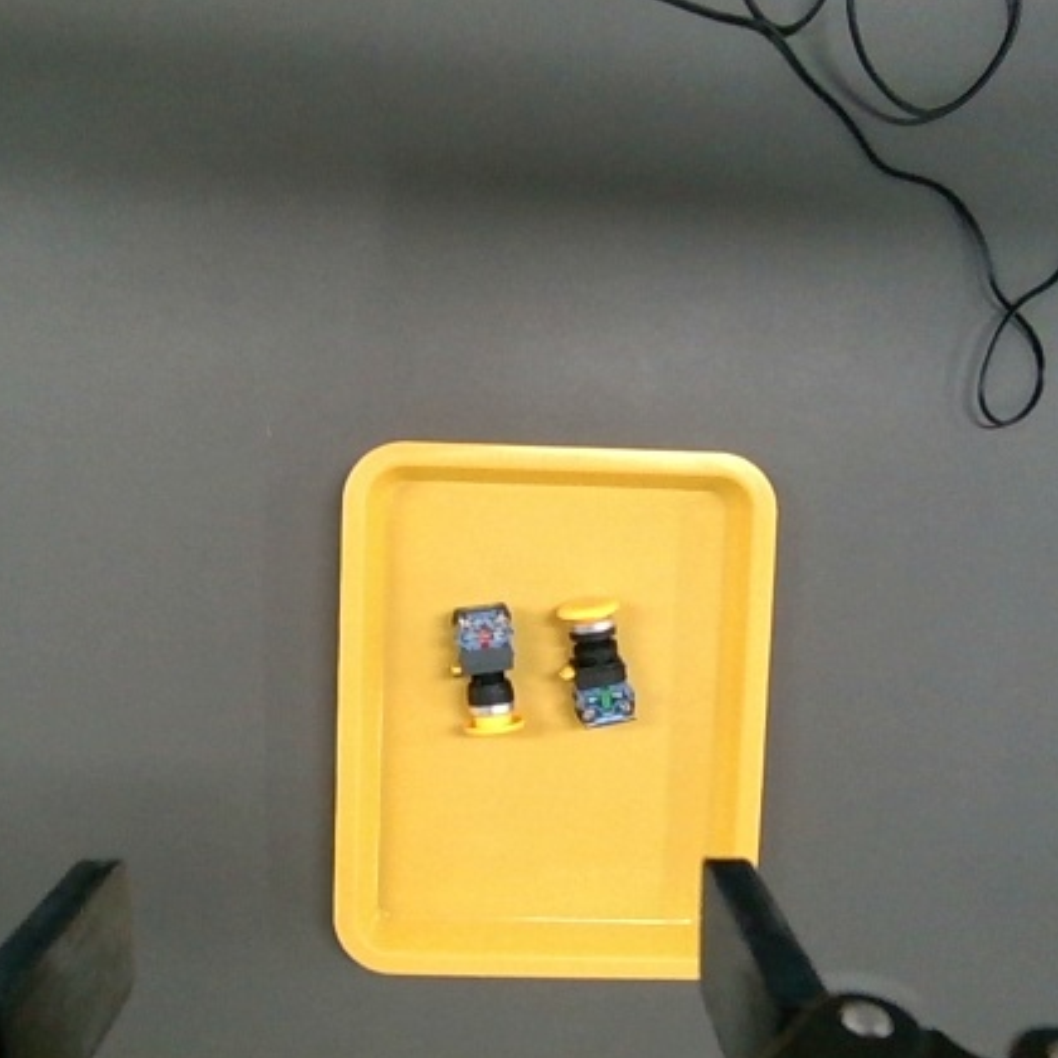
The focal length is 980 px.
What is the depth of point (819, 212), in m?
0.615
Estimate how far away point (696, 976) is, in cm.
62.1
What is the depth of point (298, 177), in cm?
61.0
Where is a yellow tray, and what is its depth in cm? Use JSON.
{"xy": [540, 850], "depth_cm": 63.9}
